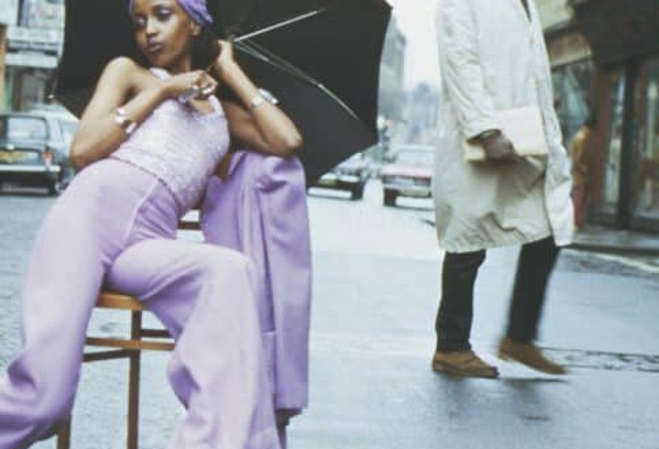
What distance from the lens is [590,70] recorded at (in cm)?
3595

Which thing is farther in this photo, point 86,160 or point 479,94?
point 479,94

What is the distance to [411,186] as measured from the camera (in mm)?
42511

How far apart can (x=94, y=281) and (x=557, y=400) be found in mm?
3605

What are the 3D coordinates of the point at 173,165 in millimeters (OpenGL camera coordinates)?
(-427, 161, -5024)

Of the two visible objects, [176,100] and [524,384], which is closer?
[176,100]

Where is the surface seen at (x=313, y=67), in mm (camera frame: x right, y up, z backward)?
(-51, 484, -5667)

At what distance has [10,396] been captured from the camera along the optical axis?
464cm

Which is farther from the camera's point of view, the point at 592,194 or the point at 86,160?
the point at 592,194

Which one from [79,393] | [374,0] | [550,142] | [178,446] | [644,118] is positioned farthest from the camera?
[644,118]

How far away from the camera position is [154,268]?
186 inches

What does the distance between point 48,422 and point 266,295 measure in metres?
0.87

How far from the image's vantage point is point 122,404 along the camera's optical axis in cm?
700

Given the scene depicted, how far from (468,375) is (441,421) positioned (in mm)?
1521

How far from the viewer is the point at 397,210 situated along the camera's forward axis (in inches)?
1516

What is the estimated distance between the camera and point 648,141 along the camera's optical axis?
31125 millimetres

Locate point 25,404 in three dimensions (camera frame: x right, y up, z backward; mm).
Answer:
(-772, -457, -4615)

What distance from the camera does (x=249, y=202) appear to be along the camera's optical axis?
5270 mm

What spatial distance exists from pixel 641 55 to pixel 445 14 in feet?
77.7

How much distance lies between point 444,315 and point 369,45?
309 cm

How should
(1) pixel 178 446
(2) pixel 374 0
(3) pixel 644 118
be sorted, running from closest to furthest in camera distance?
(1) pixel 178 446
(2) pixel 374 0
(3) pixel 644 118

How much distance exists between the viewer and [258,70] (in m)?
5.61

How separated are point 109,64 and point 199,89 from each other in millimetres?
332
